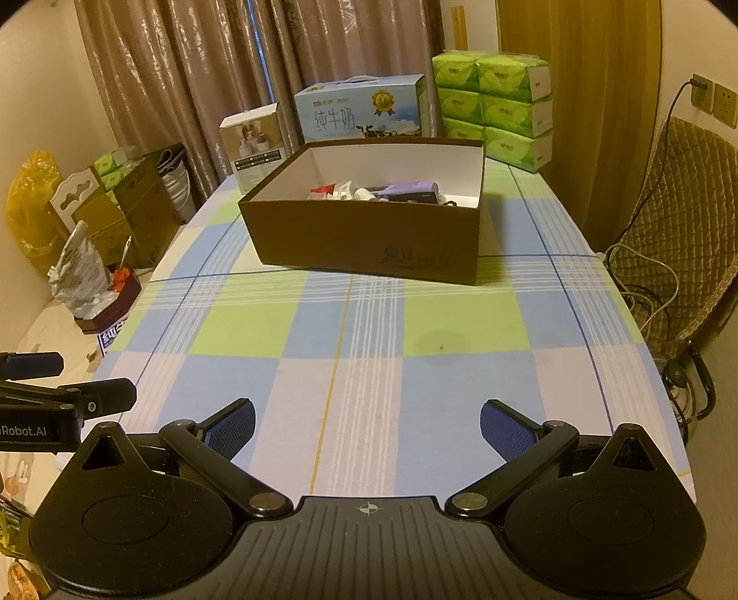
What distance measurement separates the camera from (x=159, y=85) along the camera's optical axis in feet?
3.953

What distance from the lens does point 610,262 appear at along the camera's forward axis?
0.875 metres

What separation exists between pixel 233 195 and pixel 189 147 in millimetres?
1087

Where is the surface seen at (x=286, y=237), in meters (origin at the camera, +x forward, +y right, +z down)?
(0.486, -0.120, -0.119)

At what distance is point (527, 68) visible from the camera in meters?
0.466

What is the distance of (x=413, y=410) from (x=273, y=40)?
1.615m

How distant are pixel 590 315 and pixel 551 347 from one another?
0.085m

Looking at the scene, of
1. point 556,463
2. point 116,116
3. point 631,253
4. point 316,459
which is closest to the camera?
point 556,463

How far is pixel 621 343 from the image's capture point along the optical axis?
1.108 ft

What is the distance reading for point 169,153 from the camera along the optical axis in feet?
4.398

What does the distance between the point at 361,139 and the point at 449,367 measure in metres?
0.448

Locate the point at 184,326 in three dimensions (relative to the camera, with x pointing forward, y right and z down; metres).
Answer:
(0.474, -0.280, 0.010)

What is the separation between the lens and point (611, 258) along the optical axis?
0.872m

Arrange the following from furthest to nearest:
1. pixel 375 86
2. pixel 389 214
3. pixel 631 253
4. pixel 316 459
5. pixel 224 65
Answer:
pixel 224 65 → pixel 631 253 → pixel 375 86 → pixel 389 214 → pixel 316 459

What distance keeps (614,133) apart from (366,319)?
0.887 metres

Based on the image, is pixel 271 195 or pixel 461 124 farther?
pixel 461 124

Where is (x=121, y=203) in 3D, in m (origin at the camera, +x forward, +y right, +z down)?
(0.996, -0.925, -0.432)

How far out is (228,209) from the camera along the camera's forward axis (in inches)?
28.11

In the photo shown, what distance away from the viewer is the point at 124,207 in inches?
40.01

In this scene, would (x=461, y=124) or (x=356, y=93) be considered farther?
(x=461, y=124)

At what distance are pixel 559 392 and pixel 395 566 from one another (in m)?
0.339

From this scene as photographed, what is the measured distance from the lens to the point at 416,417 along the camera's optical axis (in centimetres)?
32.8

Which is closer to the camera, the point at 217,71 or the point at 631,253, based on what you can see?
the point at 631,253
